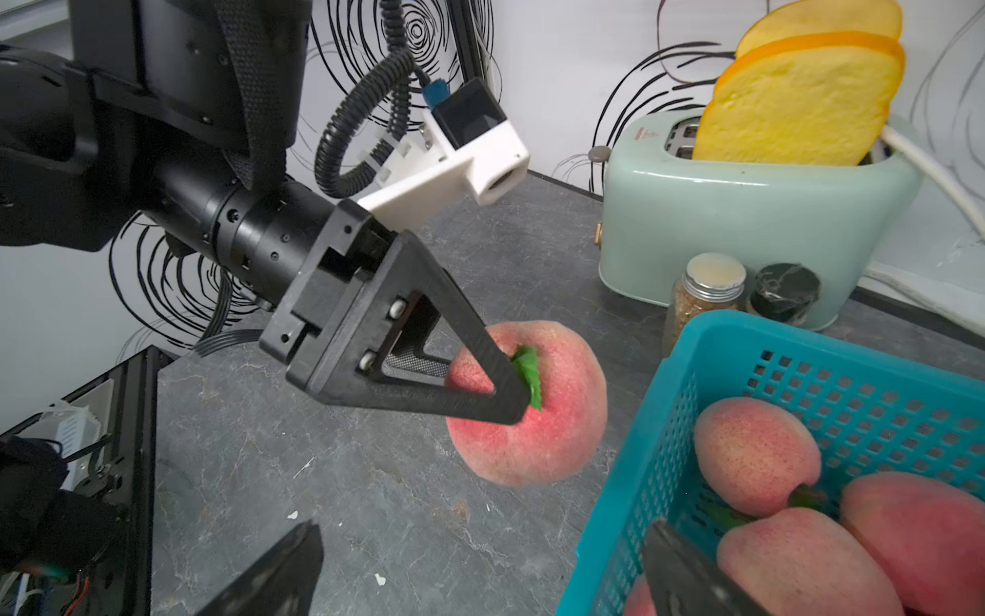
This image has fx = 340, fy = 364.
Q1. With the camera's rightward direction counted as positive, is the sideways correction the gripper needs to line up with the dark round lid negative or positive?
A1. Positive

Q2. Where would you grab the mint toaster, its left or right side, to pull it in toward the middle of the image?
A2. Left

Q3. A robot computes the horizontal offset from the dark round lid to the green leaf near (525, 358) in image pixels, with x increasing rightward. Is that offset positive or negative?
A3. Negative

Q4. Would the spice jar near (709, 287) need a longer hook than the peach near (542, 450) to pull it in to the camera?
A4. Yes

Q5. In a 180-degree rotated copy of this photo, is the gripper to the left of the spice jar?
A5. No

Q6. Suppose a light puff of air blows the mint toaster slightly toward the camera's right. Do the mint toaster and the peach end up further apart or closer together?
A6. Further apart

